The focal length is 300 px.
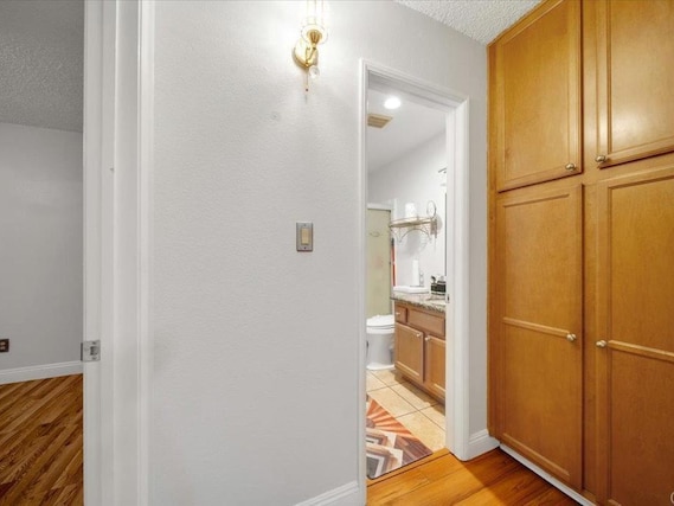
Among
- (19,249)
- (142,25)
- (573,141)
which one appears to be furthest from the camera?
(19,249)

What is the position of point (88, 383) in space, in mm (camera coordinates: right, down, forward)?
(-714, 376, 896)

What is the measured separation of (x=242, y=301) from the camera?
3.88 feet

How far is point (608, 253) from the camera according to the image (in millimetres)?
1188

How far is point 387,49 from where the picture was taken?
4.80 feet

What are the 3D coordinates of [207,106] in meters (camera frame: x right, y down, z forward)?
(-0.48, -0.55, 1.14)

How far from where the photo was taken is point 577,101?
128cm

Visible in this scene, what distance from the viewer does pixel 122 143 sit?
0.93 metres

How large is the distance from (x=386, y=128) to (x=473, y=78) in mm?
1336

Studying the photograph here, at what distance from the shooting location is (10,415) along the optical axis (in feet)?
7.79

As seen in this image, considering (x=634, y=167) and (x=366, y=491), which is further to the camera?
(x=366, y=491)

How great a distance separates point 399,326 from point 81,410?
2708 millimetres

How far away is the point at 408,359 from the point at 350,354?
4.66 feet

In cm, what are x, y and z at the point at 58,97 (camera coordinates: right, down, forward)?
(-222, -125, 251)

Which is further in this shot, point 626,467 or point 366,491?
point 366,491

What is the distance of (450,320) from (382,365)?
5.10ft

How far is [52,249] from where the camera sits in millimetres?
3131

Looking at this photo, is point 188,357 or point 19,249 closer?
point 188,357

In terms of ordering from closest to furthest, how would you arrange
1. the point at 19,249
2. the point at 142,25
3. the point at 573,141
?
the point at 142,25
the point at 573,141
the point at 19,249

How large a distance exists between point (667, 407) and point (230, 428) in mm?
1635

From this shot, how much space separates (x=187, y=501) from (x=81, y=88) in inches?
114

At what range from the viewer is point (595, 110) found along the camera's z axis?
124 cm

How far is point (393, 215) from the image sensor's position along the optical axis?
3.87 metres
